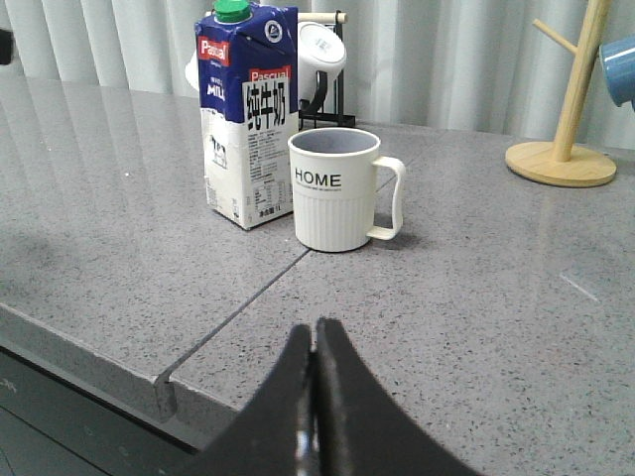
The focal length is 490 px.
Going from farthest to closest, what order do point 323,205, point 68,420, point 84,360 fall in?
point 68,420, point 323,205, point 84,360

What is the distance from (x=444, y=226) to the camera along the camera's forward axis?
0.491 metres

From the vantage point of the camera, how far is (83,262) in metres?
0.446

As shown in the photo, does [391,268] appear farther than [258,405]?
Yes

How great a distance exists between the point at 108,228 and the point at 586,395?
0.442 meters

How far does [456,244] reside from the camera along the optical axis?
45.8cm

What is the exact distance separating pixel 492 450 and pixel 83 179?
0.565 meters

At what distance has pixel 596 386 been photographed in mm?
299

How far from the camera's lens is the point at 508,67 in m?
0.751

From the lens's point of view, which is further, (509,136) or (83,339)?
(509,136)

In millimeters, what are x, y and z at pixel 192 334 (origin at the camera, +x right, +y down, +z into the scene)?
(-87, 77, 351)

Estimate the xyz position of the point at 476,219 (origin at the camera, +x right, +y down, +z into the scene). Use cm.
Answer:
(16.6, -0.7, 50.3)

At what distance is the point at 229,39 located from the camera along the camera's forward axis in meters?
0.407

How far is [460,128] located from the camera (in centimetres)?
79.5

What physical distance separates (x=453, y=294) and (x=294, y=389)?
325 mm

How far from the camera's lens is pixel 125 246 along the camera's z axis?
18.54 inches

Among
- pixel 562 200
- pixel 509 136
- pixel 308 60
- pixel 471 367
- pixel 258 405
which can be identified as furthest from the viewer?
pixel 509 136

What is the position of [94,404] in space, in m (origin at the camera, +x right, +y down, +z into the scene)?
(-0.182, 0.147, 0.409)

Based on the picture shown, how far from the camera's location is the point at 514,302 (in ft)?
1.231

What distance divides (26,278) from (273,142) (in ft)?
0.812

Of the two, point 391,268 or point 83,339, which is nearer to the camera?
point 83,339

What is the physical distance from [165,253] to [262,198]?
106mm

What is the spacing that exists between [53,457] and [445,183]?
540 mm
